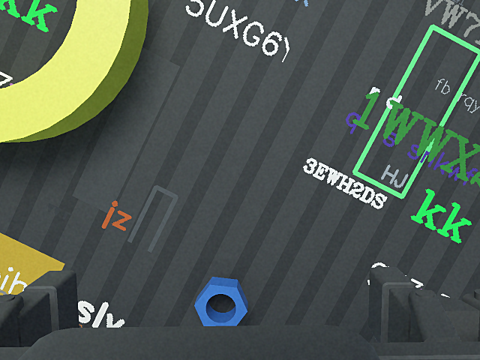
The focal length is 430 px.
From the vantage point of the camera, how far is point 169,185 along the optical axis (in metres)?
0.185

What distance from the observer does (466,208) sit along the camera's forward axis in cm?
18.1

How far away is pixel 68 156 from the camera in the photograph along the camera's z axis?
0.608ft

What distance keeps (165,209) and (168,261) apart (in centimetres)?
2.3

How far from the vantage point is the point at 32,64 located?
0.596 ft

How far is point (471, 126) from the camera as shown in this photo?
17.7 centimetres

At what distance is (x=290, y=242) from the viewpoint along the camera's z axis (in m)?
0.186

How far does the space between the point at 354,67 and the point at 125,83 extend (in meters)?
0.095

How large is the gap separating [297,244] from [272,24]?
0.093 meters

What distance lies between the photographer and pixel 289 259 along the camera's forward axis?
0.186 metres

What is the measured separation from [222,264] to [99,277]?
2.10 inches

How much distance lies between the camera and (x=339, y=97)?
0.585 feet

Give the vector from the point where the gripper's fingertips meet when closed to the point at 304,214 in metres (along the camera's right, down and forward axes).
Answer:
(0.033, -0.023, 0.048)

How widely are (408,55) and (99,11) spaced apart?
0.396 feet

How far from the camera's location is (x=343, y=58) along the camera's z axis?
176 millimetres

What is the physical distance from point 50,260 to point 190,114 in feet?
0.288

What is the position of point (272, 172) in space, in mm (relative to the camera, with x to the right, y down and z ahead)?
(14, -3, 183)

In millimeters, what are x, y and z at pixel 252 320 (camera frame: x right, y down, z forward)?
(6, 62, 190)

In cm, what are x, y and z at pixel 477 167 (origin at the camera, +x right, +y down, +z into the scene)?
(10.1, -0.6, 17.9)

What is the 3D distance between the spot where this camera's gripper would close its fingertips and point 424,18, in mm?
136
